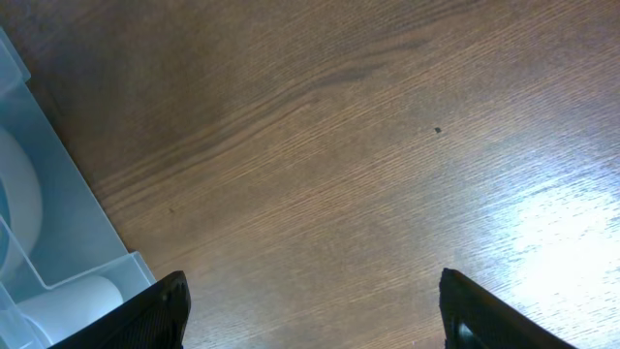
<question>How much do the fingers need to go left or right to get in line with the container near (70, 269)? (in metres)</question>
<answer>0.260 metres left</answer>
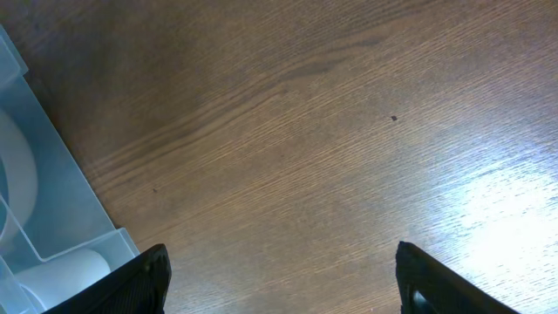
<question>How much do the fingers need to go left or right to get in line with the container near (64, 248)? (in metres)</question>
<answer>0.258 metres left</answer>
